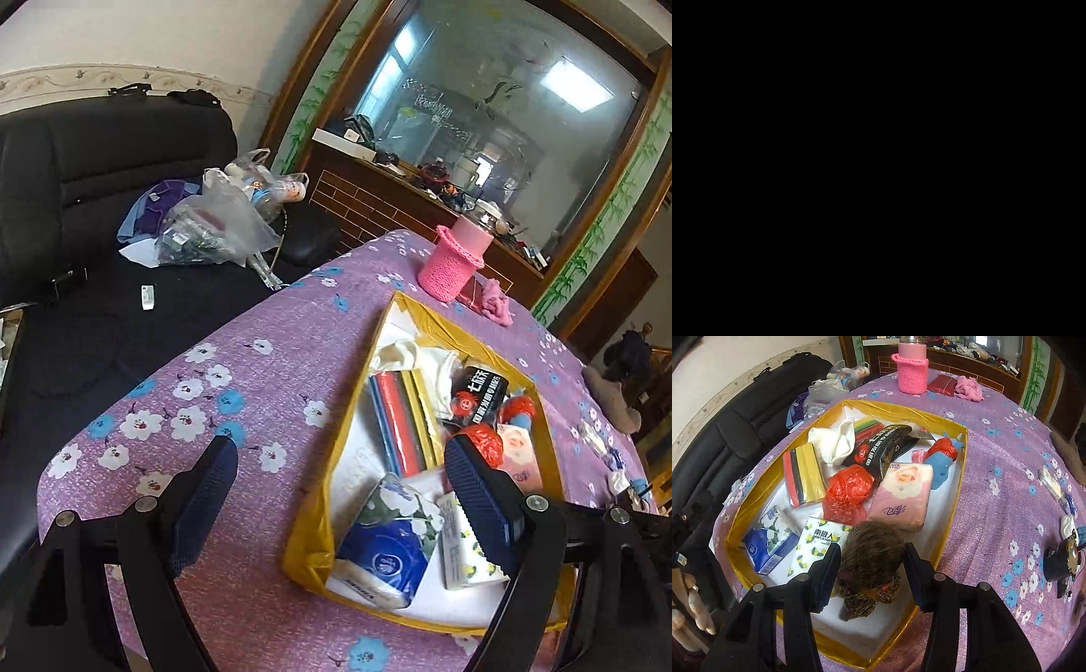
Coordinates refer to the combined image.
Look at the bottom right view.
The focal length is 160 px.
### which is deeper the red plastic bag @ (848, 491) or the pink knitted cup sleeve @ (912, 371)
the pink knitted cup sleeve

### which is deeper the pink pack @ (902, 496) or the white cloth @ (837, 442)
the white cloth

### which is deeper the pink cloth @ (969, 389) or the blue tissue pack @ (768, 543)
the pink cloth

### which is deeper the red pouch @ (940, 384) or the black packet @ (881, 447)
the red pouch

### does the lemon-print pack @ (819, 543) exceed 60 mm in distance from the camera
yes

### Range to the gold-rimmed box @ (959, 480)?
around 5.9 in

